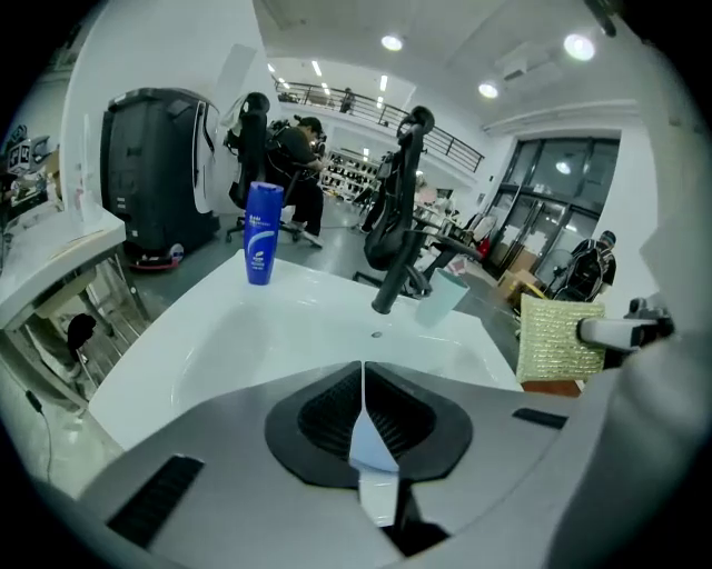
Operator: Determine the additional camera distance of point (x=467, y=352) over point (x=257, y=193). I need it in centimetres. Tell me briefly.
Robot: The gap is 13 cm.
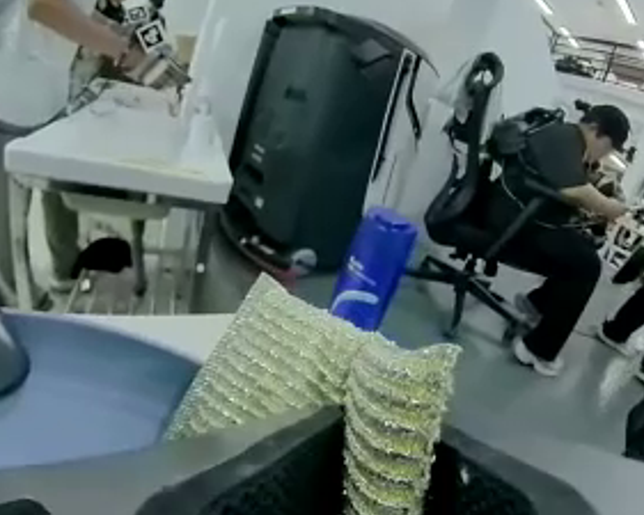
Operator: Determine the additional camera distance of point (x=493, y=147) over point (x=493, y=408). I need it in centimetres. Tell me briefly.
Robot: The gap is 24 cm.
